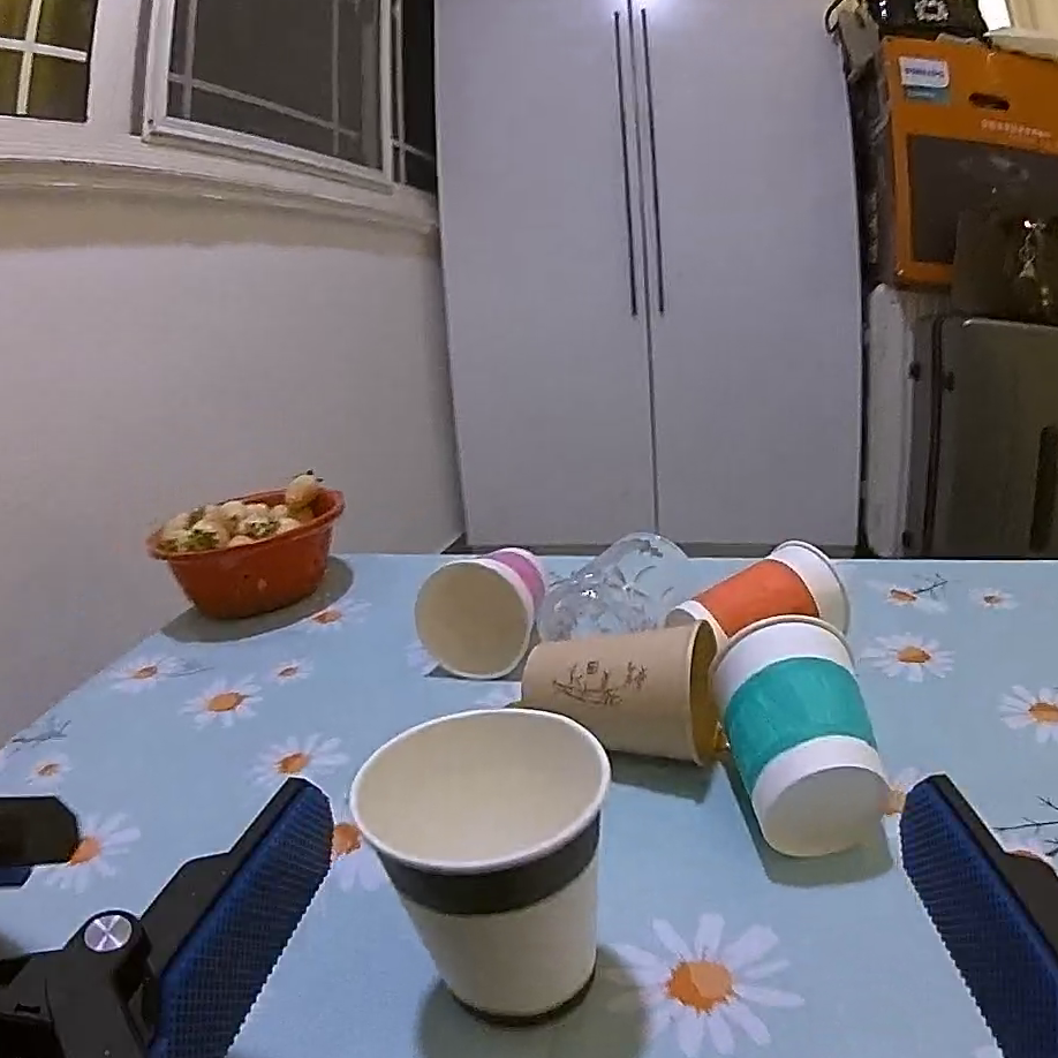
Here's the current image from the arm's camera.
[request] Which side border of the image, left or right, has more space between it and the teal-banded cup at pixel (x=802, y=743)?
[reply] Left
[request] Should the camera pan right to bring the red bowl at pixel (x=258, y=577) to the centre of the shot?
[reply] No
[request] If you stood behind the camera looking the way it points, which hand would be on the side of the teal-banded cup at pixel (x=802, y=743): left or right?
[reply] Right
